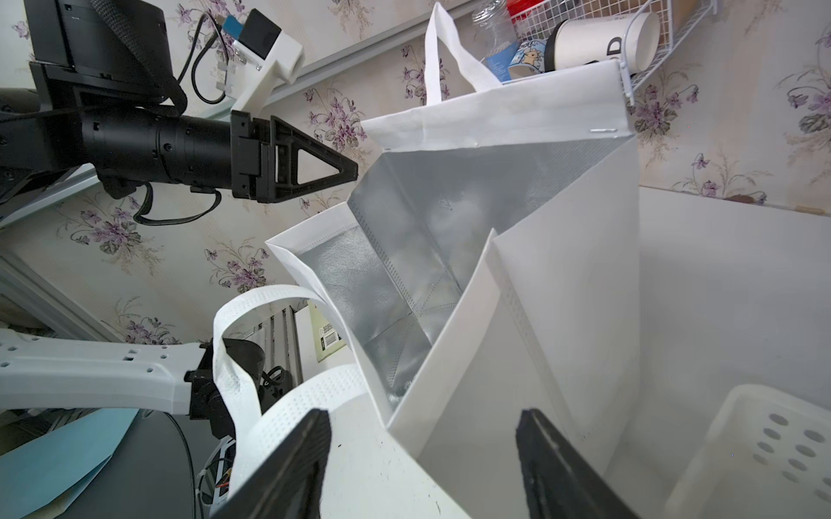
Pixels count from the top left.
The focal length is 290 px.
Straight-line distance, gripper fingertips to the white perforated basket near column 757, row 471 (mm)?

306

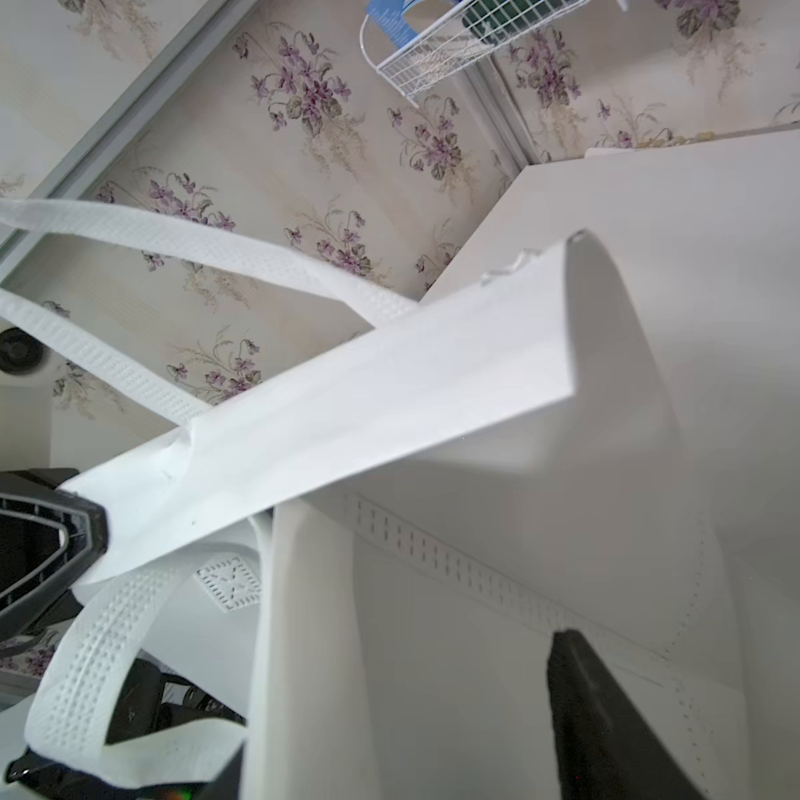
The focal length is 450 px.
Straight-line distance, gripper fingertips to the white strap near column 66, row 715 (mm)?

157

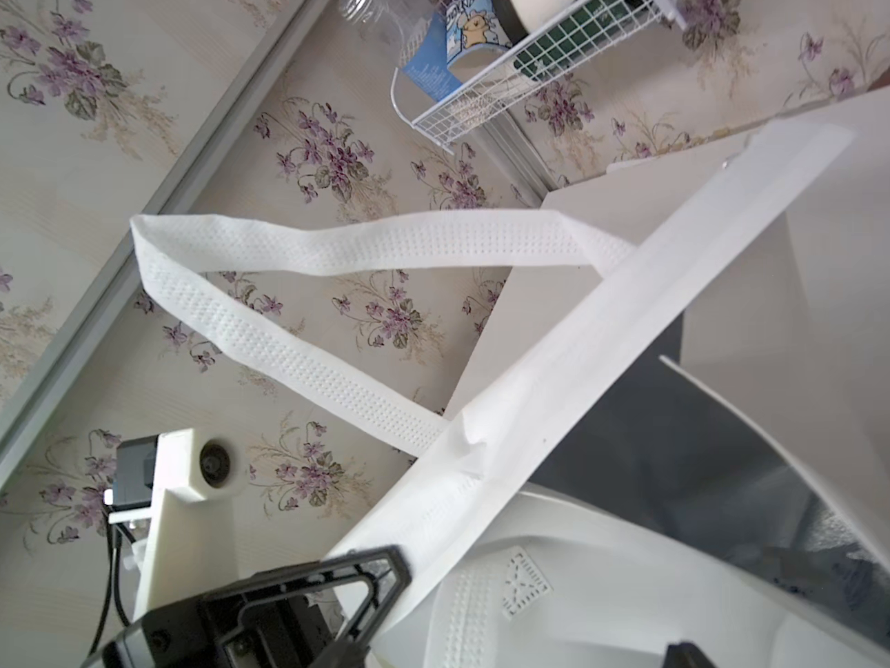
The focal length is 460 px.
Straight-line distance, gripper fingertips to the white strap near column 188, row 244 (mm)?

152

